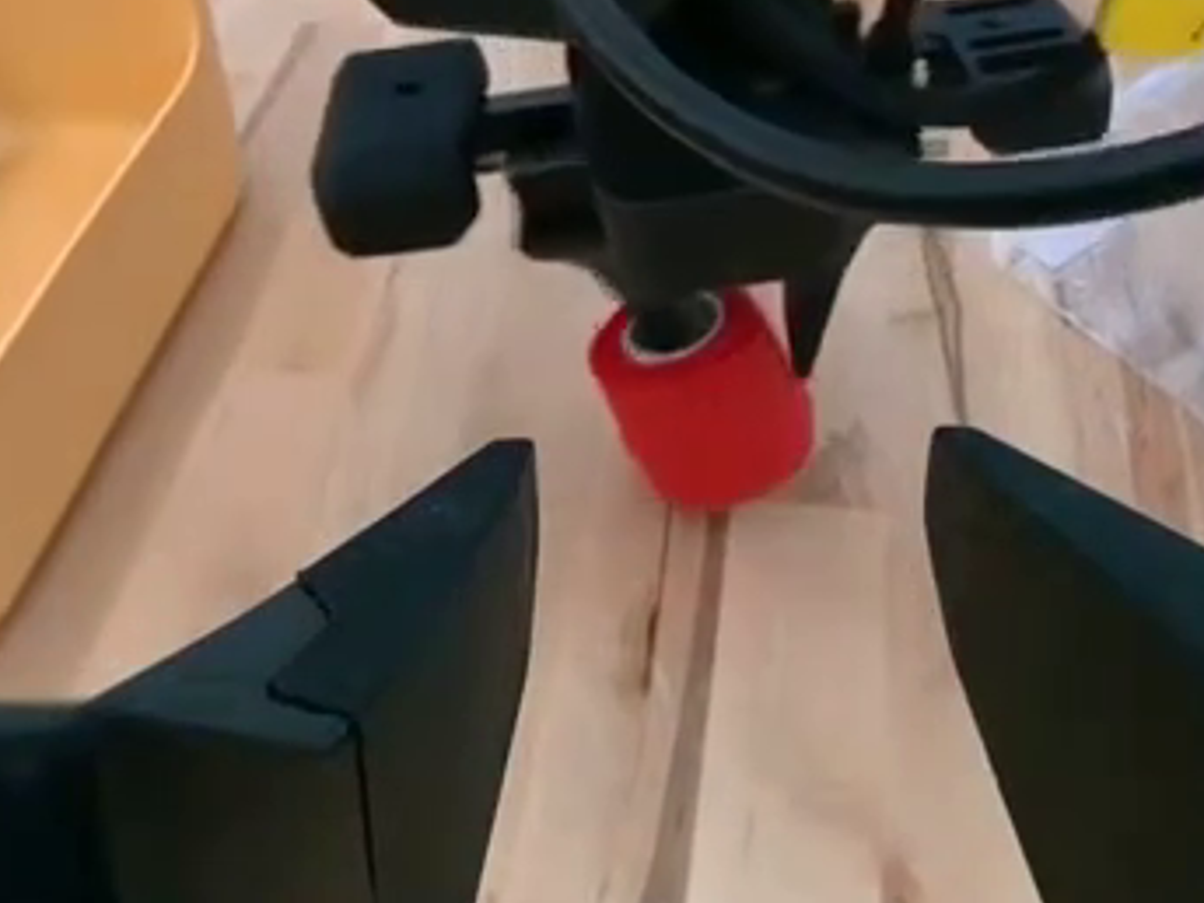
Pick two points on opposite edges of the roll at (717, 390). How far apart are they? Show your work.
Physical span ~ 5.2 cm
Endpoints: (622, 433), (788, 359)
Span in the image = sqrt((788 - 622)**2 + (433 - 359)**2) = 182 px
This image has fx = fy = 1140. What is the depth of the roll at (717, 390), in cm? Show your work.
Distance = focal length * physical span / span in the image = 1140 * 5.2 / 182 = 32.6 cm
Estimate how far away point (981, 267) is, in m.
0.408
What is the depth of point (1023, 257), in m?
0.411
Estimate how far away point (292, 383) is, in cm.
39.1
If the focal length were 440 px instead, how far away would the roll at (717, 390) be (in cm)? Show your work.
Distance = focal length * physical span / span in the image = 440 * 5.2 / 182 = 12.6 cm
